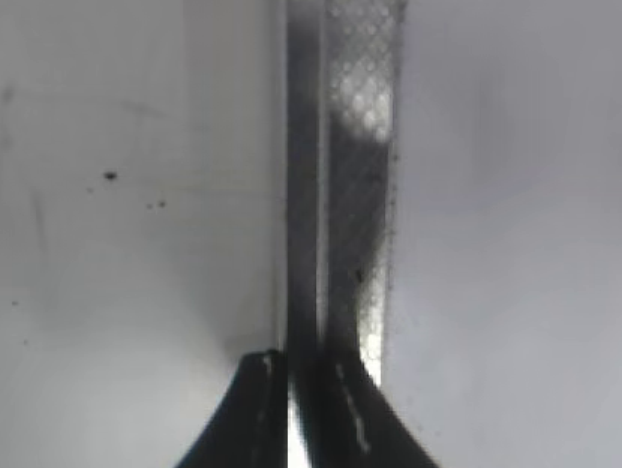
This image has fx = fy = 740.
more distant of the point at (201,456) / the point at (38,306) = point at (38,306)
more distant of the point at (514,18) / the point at (513,429) = point at (513,429)
the point at (9,288) distance to camera (cm) = 10.9
sensor-to-point at (558,149) distance (cm) = 11.0
lens-to-point at (246,416) distance (cm) = 9.5
